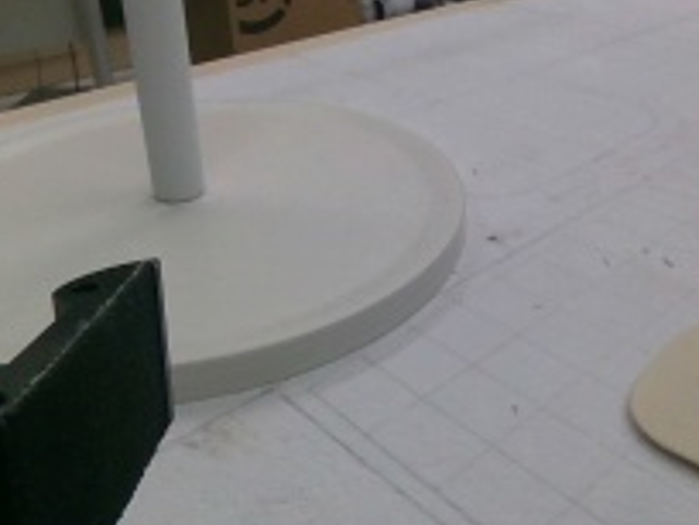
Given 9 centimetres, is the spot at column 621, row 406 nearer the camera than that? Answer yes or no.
No.

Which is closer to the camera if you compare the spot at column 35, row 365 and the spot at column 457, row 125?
The spot at column 35, row 365.

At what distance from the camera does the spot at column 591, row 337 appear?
21.6 centimetres.

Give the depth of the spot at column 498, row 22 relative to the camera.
54.6 centimetres.

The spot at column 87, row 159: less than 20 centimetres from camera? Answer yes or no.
No.

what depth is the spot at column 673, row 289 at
23.5 centimetres.

